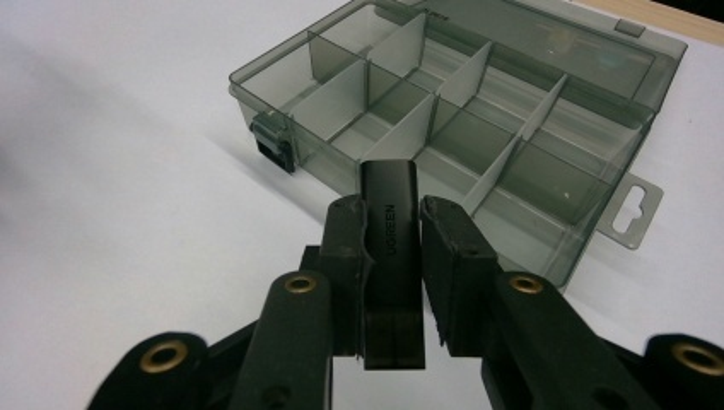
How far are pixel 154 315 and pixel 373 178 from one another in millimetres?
139

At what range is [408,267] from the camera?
0.087 m

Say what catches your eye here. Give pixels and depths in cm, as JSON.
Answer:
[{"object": "small black rectangular adapter block", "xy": [390, 257], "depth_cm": 8.8}]

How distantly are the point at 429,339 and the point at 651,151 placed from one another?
0.192m

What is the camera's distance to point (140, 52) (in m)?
0.287

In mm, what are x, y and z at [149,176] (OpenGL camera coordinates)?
(-125, 17, -219)

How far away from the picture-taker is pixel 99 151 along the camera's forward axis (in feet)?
0.753

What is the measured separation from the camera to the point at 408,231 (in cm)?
9.1

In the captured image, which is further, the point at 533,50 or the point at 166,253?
the point at 533,50

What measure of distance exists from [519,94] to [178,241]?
0.226m

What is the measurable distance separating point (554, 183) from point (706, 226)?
9.7cm

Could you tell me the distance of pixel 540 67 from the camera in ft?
0.716

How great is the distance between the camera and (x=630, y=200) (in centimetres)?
21.1

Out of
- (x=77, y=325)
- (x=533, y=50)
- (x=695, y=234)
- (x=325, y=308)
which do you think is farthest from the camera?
(x=533, y=50)

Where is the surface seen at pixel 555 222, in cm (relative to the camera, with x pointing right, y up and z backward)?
(10.6, -0.9, -20.1)

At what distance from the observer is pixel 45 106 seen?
9.87 inches

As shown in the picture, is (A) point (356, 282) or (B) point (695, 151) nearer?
(A) point (356, 282)

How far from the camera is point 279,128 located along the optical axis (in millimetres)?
195
